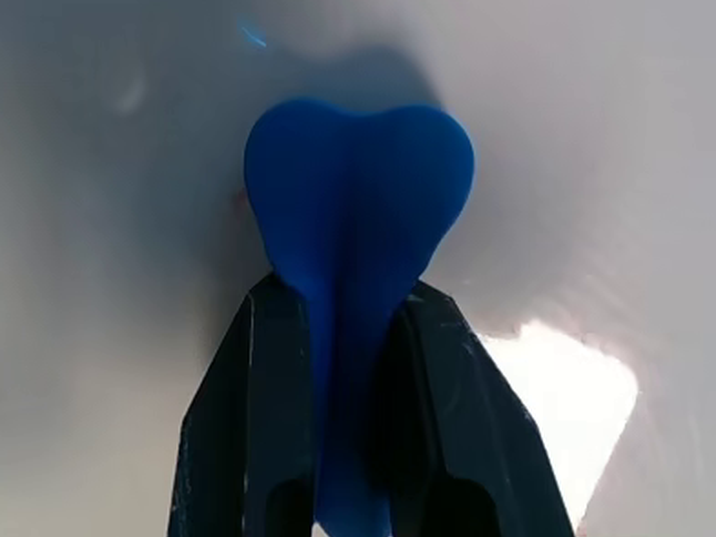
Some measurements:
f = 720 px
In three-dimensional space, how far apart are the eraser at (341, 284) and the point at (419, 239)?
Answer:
Straight-line distance, the eraser at (341, 284) to the point at (419, 239): 14 millimetres.
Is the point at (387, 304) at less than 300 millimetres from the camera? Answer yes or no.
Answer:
yes
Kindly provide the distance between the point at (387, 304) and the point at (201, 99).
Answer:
The point at (387, 304) and the point at (201, 99) sit about 51 millimetres from each other.
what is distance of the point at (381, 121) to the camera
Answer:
The camera is separated from the point at (381, 121) by 108 millimetres.
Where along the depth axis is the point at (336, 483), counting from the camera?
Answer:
The distance from the camera to the point at (336, 483) comes out to 115 millimetres.
